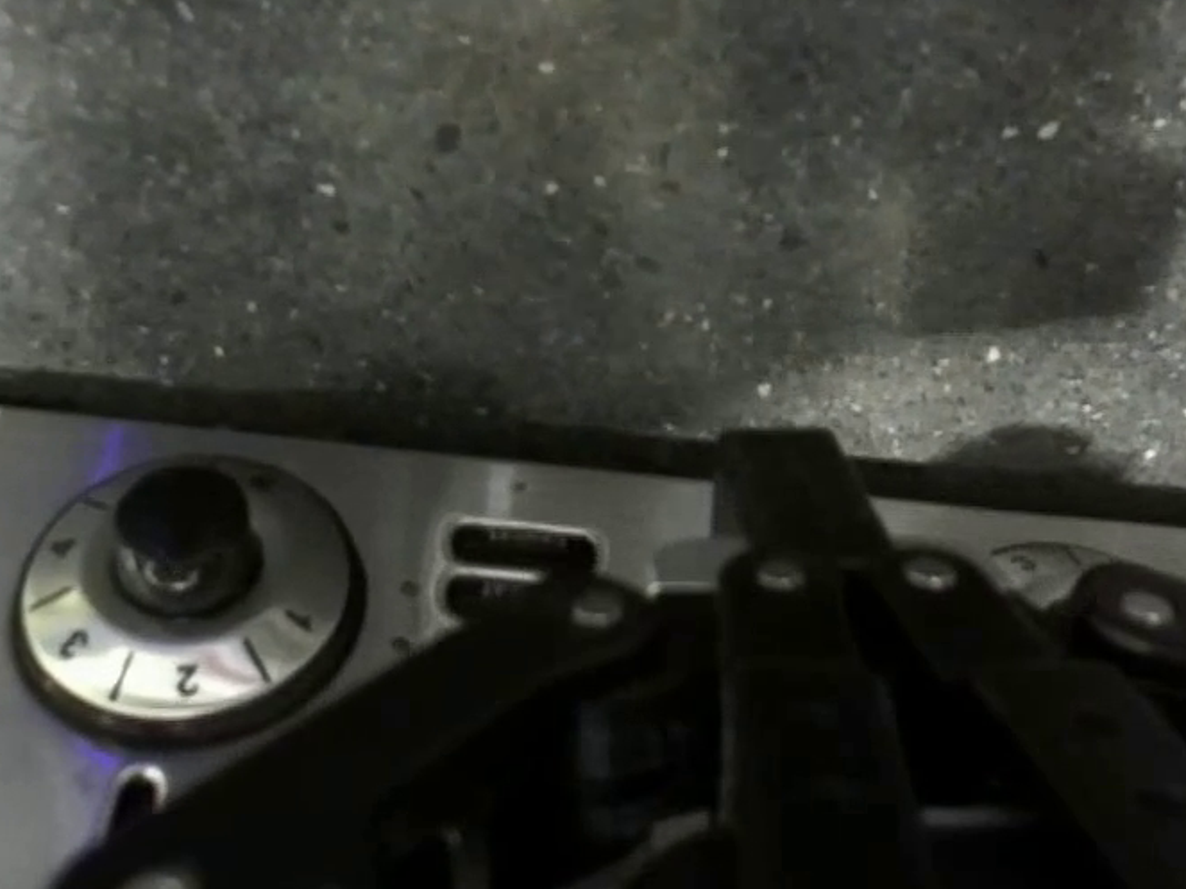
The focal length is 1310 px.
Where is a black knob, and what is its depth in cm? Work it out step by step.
Pixel: (183, 585)
Edge pixels: (186, 464), (186, 618)
Span in the image = 618 - 464 = 154 px
Real span ≈ 2.2 cm
Distance = focal length · real span / span in the image = 1310 · 2.2 / 154 = 18.7 cm
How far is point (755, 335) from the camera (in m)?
0.220
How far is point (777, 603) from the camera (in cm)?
12.2
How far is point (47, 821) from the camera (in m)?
0.171
